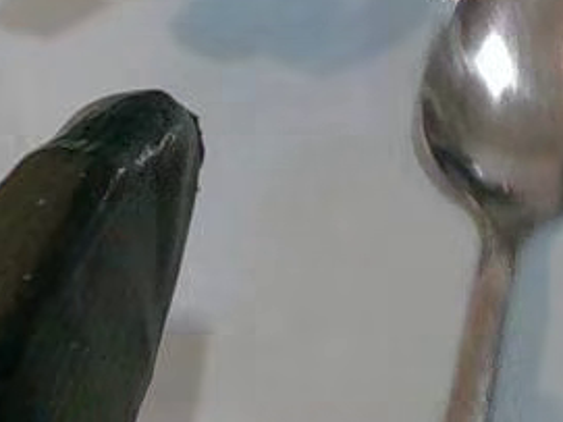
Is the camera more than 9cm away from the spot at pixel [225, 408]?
Yes
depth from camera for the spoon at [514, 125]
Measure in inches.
5.6in
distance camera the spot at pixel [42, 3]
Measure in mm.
211mm
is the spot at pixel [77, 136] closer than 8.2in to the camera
Yes
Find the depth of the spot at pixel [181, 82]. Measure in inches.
7.3in
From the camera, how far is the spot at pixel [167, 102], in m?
0.097m
